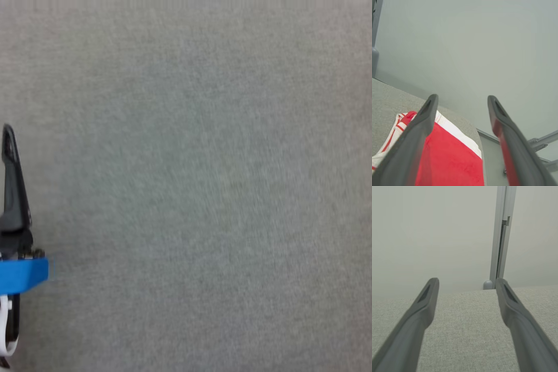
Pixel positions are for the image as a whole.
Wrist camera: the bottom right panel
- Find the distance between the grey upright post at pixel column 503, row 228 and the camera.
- 55.8 cm
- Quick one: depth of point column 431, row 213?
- 49.1 cm
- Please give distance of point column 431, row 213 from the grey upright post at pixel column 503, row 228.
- 27.0 cm
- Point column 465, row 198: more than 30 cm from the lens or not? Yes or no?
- yes
